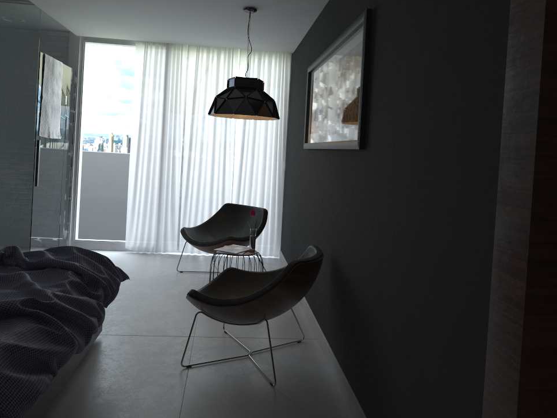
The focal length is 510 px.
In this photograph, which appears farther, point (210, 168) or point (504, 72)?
point (210, 168)

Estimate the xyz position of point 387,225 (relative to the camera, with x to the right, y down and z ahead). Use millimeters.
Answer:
(472, 68, 2207)

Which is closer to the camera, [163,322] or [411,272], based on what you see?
[411,272]

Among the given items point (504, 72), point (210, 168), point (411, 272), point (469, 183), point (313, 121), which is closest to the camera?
point (504, 72)

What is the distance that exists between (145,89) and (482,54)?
5065 mm

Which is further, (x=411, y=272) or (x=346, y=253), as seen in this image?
(x=346, y=253)

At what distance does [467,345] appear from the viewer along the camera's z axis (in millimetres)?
1473

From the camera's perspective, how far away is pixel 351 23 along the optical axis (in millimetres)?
3003

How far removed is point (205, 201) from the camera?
6117 mm

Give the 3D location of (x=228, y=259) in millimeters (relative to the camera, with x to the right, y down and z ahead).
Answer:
(-585, 586, 6021)

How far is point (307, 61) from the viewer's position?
4712 millimetres

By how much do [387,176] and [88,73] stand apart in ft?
15.8

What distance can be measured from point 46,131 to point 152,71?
149 centimetres

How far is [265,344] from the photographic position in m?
3.50

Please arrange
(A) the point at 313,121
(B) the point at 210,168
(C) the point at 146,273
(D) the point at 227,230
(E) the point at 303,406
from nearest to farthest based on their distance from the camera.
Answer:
(E) the point at 303,406, (A) the point at 313,121, (C) the point at 146,273, (D) the point at 227,230, (B) the point at 210,168

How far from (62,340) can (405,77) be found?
184 cm

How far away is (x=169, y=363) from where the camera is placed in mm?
3123

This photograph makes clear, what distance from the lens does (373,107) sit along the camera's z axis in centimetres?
248

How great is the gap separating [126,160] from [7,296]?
12.4ft

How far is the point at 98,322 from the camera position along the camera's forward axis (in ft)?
8.83

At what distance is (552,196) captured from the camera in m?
0.82

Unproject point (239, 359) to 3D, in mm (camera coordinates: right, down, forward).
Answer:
(-242, 924, 3247)

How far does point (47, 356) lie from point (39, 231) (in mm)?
3292
